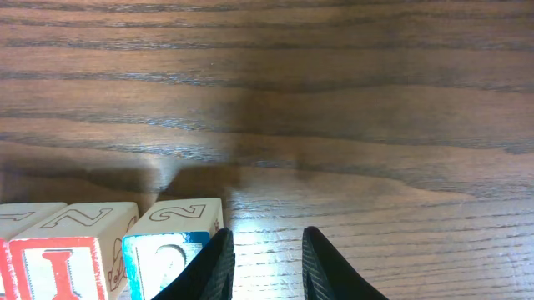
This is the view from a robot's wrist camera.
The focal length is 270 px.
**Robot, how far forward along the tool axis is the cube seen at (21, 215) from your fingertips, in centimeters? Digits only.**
1.2

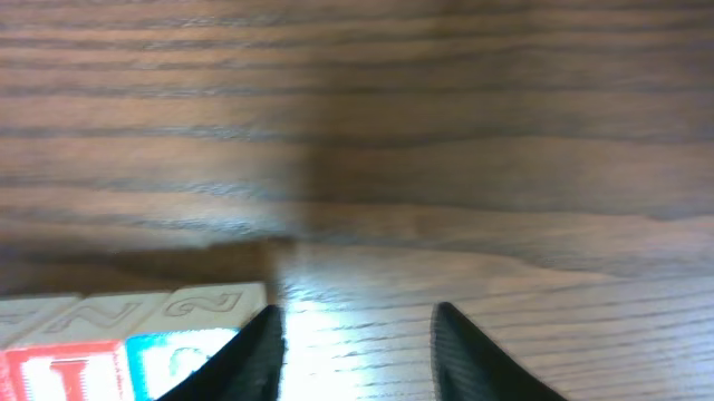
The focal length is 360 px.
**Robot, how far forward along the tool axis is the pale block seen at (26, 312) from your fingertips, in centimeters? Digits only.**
1.2

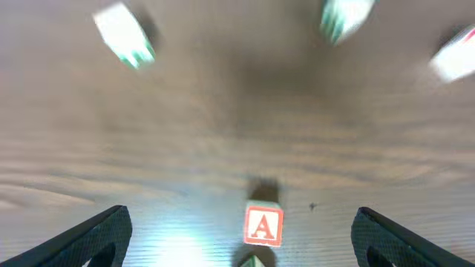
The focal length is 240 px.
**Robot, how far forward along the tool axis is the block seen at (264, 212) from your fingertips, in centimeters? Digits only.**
8.1

